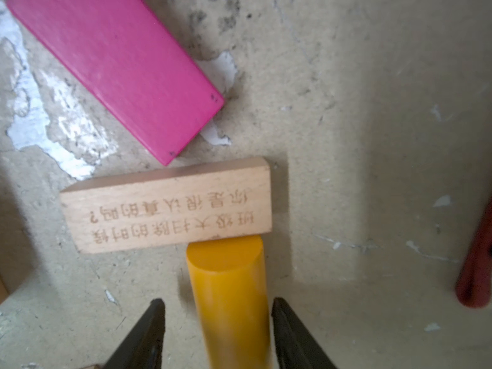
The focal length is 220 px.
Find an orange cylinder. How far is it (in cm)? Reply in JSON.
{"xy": [225, 263], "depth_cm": 7.4}
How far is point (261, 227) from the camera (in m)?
0.081
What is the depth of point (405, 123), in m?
0.083
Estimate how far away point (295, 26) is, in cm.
7.3
